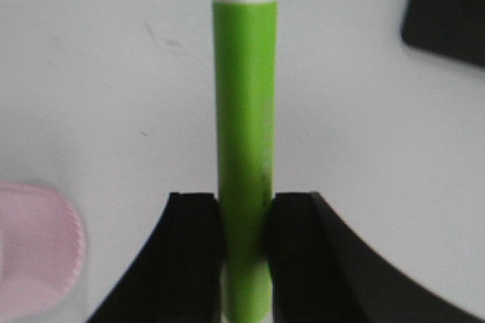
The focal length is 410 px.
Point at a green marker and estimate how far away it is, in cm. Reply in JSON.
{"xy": [243, 4], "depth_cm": 8.5}
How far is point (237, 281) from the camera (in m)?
0.11
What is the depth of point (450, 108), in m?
0.27
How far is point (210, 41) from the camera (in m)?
0.29
